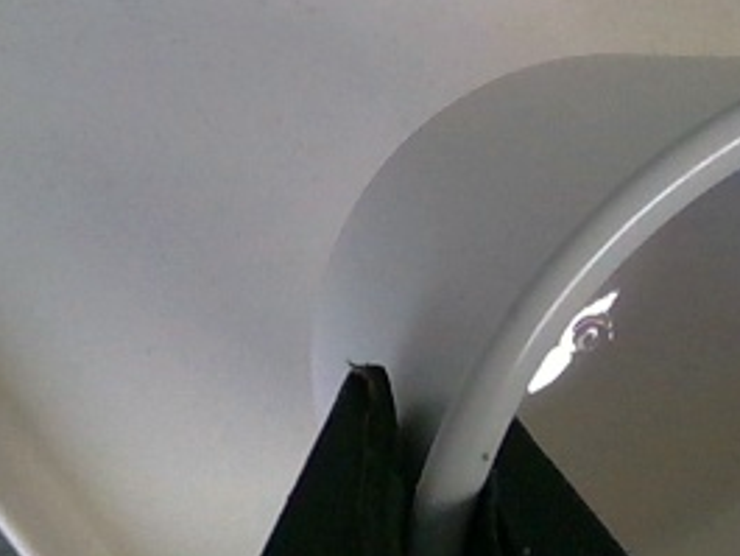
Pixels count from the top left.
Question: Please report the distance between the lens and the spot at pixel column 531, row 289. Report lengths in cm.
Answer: 7.7

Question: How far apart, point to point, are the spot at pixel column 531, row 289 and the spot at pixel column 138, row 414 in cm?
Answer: 14.8

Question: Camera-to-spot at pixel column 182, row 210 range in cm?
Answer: 21.3

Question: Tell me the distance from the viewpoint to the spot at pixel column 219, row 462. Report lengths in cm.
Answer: 21.5

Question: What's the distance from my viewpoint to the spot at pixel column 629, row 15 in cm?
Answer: 22.1

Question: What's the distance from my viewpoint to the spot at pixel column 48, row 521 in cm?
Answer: 21.0

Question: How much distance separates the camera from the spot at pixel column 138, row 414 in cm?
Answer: 21.3

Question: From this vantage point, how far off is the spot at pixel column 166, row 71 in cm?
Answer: 21.2

